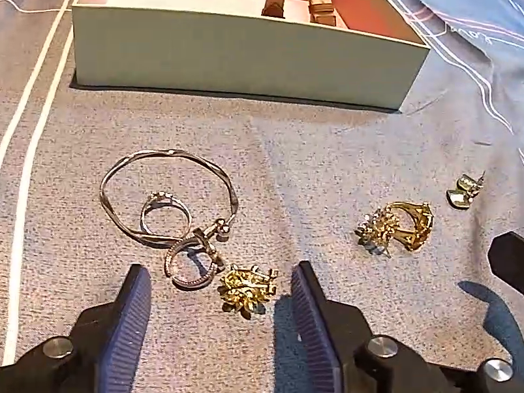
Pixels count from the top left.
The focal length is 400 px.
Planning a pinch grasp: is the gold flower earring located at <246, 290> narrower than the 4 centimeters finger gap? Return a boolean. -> true
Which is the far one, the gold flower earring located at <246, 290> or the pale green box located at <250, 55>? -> the pale green box
